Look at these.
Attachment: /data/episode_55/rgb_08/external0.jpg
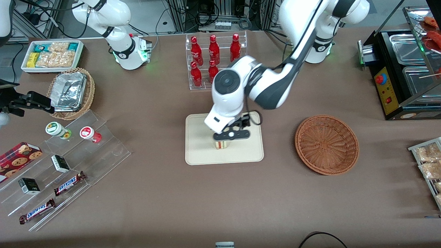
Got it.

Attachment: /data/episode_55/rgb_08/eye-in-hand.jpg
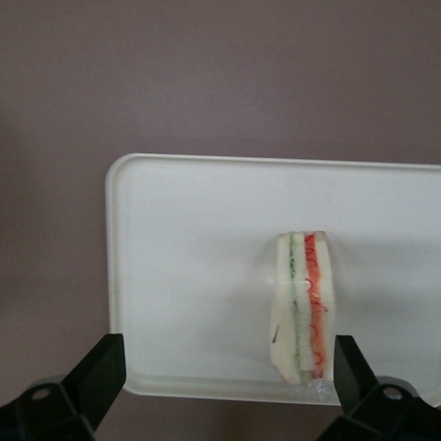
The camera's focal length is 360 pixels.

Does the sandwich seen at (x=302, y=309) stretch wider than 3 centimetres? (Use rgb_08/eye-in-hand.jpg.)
yep

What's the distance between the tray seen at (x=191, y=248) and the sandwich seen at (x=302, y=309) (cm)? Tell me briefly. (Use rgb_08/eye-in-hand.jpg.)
I'd say 13.4 centimetres.

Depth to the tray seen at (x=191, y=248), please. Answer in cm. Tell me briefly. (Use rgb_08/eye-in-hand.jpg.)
37.9 centimetres from the camera.

